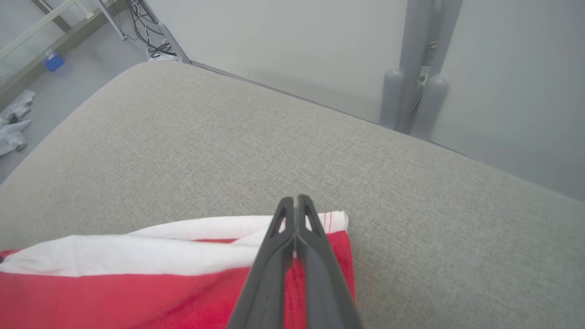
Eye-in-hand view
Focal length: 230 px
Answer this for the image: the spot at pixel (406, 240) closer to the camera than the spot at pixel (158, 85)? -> Yes.
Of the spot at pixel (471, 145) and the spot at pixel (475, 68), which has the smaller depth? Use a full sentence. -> Checking the spot at pixel (471, 145) against the spot at pixel (475, 68), the one with less depth is the spot at pixel (475, 68).
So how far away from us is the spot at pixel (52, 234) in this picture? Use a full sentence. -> The spot at pixel (52, 234) appears at a camera distance of 27.0 cm.
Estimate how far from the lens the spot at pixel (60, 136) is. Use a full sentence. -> The scene depth at the spot at pixel (60, 136) is 41.8 cm.
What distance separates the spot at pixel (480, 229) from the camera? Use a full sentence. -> Along the camera's viewing axis, the spot at pixel (480, 229) is 18.4 cm out.
